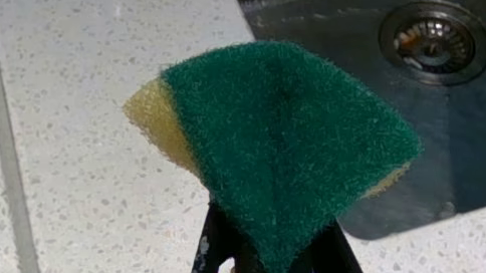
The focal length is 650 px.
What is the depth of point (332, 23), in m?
0.70
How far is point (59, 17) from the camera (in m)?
0.41
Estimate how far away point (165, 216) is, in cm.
34.3
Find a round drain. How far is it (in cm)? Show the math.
Position in the image: (434, 41)
Edges: (391, 11), (481, 71)
Size in the image = √((481 − 391)² + (71 − 11)²) = 108 px
True size ≈ 11.8 cm
Distance from the camera = focal length × true size ÷ size in the image = 650 × 11.8 ÷ 108 = 71.0 cm
